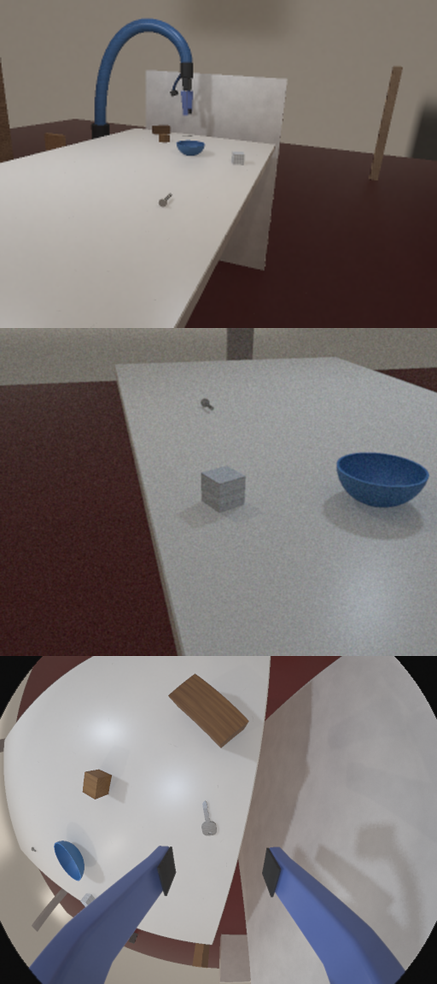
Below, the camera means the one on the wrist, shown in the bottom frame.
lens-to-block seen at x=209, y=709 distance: 121 millimetres
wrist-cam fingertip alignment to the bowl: left 403 millimetres, then down 119 millimetres
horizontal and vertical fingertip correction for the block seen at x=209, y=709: left 10 millimetres, then up 129 millimetres
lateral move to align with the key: left 16 millimetres
